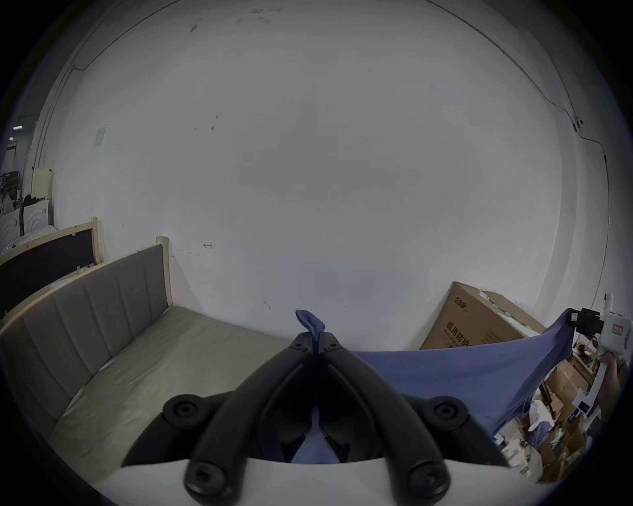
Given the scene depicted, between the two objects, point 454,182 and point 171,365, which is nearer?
point 171,365

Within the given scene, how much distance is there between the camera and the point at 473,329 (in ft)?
1.962

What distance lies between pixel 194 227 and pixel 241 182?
12.60 inches

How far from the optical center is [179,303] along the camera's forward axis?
866mm

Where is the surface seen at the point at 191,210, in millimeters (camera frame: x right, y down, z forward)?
(-588, -204, 737)

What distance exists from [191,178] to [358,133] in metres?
0.768

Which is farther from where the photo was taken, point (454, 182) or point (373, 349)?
point (373, 349)

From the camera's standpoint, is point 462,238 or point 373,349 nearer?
point 462,238

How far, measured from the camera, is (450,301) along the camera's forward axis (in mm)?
813

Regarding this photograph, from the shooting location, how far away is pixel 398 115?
620 mm

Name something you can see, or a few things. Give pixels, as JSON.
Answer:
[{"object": "beige bed", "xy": [144, 363]}, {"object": "padded headboard", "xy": [85, 308]}]

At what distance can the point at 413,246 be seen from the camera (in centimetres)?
77.3

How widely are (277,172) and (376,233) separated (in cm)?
47.8

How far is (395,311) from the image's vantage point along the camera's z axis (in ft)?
2.827

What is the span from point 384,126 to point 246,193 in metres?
0.649

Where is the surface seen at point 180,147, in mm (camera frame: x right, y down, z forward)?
(-659, -514, 653)

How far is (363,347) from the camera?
0.924 meters

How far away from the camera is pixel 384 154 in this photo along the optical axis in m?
0.673
